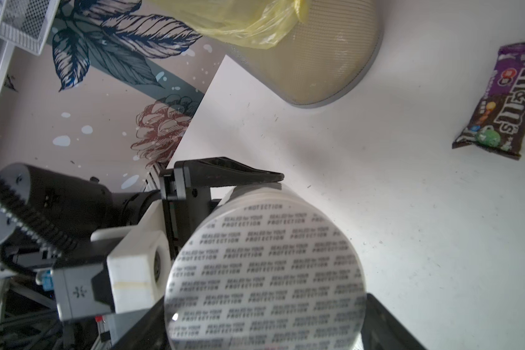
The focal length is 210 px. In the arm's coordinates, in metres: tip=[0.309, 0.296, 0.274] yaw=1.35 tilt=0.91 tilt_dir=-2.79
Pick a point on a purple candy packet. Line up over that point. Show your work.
Purple candy packet: pixel (509, 95)
Spot straight below the gripper: (269, 304)
Gap right in the picture ≈ 0.162 m
Gap up in the picture ≈ 0.175 m
Picture right, in the arm's axes = (cos(yaw), sin(yaw)) = (cos(1.35), sin(1.35)) = (0.219, 0.976)
Picture up, in the arm's axes = (-sin(yaw), cos(yaw)) = (-0.976, 0.219)
Move = gap right · picture right + gap up · picture up = 0.162 · (0.219, 0.976) + 0.175 · (-0.976, 0.219) = (-0.135, 0.196) m
Target = tip + move = (0.309, 0.296) + (-0.135, 0.196) = (0.174, 0.492) m
Length of the move = √((-0.135)² + 0.196²) = 0.238 m
Lined up already (within 0.02 m)? 0.238 ≥ 0.02, so no
